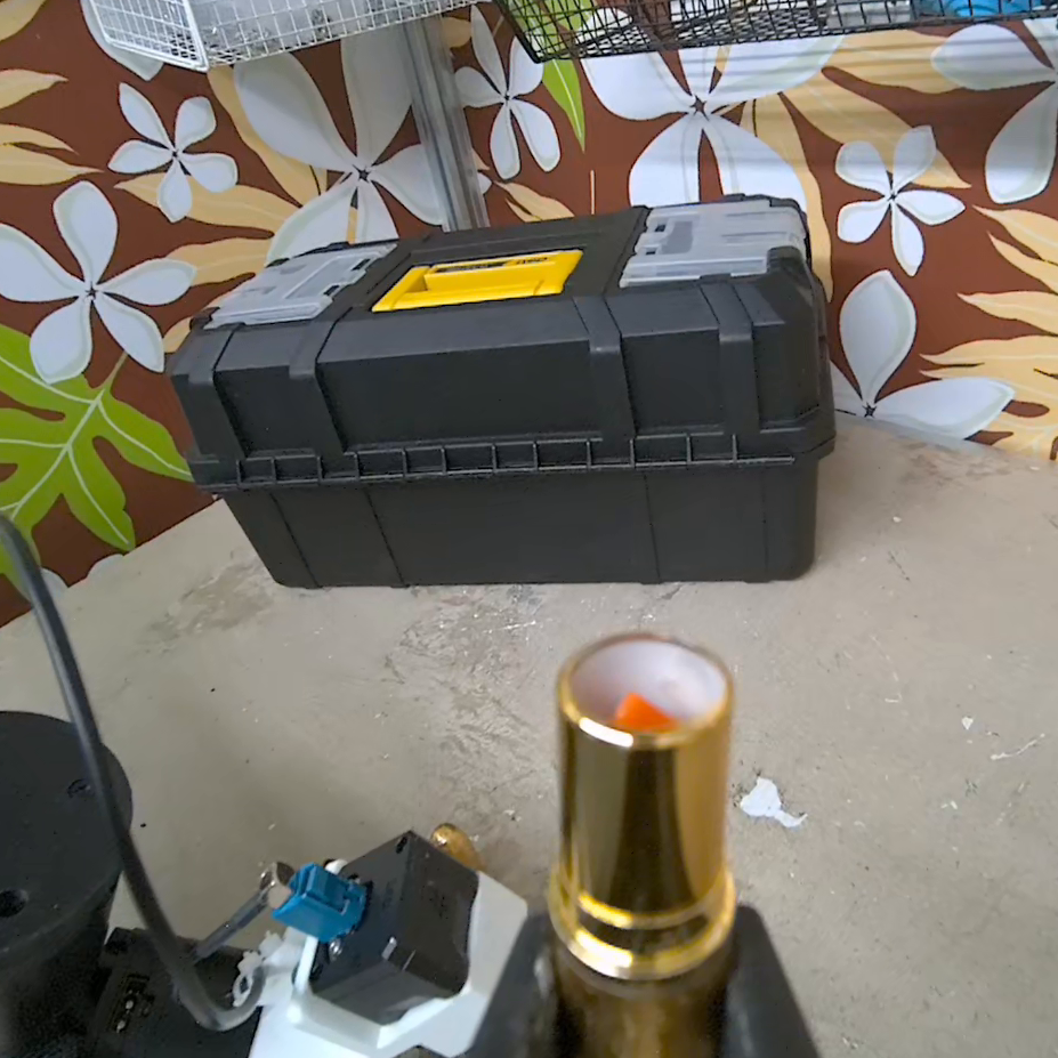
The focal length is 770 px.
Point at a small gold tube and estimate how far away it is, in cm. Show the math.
Pixel: (645, 902)
Edges: (549, 911), (733, 911)
Size in pixels = 733 - 549 = 184 px
Real size: about 1.8 cm
Distance = focal length * real size / size in pixels = 770 * 1.8 / 184 = 7.5 cm
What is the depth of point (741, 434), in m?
0.42
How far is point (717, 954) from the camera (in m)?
0.08
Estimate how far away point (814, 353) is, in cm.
41.0
